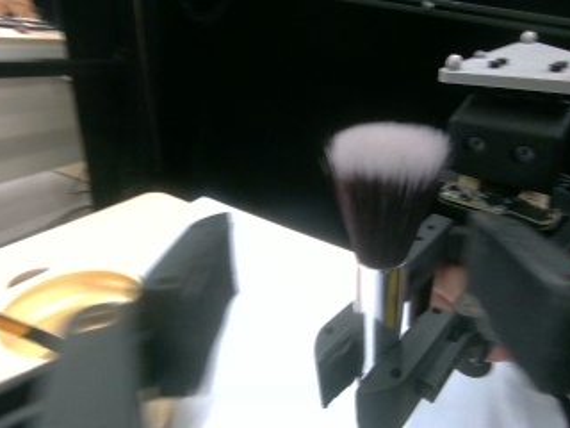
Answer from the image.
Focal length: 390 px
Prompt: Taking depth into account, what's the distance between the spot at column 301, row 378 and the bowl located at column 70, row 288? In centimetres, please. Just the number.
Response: 19.1

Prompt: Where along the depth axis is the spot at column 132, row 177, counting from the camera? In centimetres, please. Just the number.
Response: 155.4

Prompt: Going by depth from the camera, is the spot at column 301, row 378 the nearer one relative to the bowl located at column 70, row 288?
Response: no

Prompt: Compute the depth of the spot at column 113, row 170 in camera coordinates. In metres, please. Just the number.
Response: 1.476

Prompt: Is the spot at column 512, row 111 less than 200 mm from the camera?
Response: yes

